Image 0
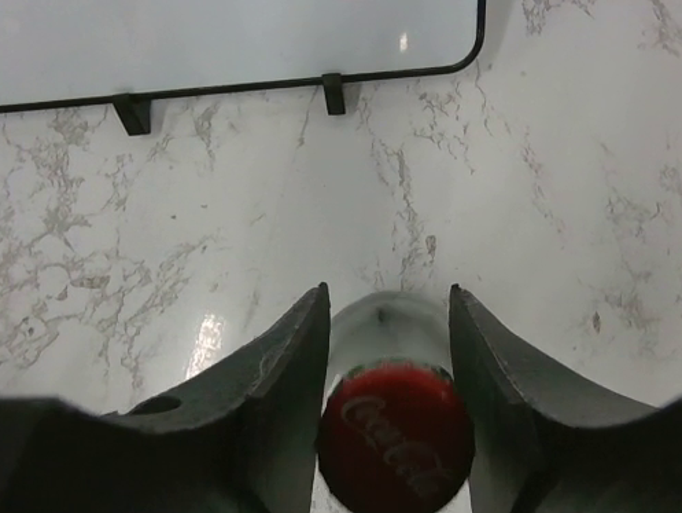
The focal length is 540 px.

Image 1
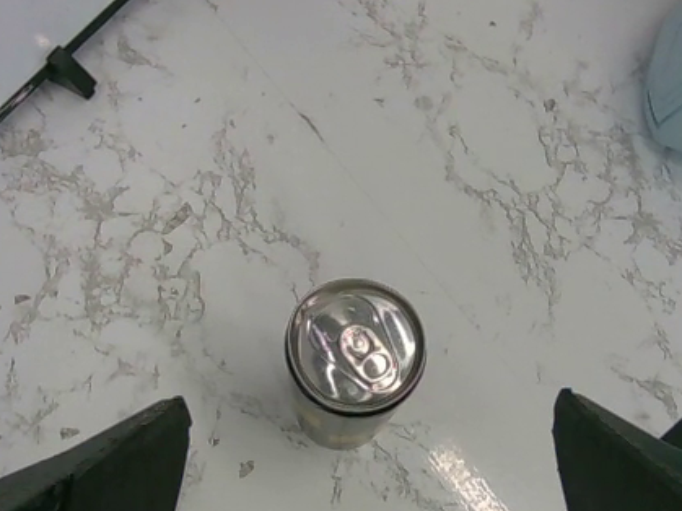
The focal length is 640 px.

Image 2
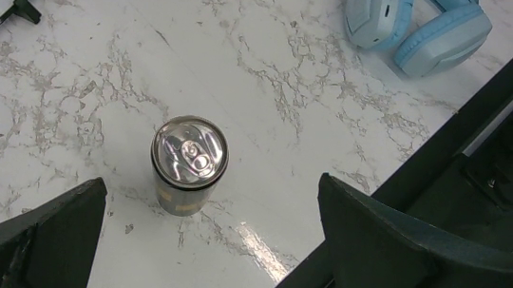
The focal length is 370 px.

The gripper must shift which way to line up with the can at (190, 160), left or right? Left, I think.
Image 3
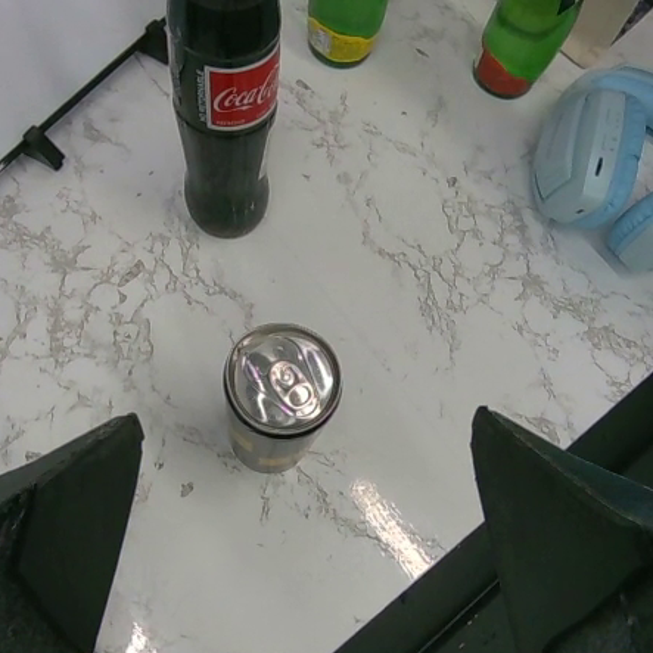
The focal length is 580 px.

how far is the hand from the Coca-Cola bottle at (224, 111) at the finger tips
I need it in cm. It's 24.2 cm.
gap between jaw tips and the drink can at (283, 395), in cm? Estimated at 11.8 cm.
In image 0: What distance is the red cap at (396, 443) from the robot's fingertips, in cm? It's 5.8 cm.
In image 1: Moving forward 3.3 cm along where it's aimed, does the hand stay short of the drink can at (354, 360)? yes
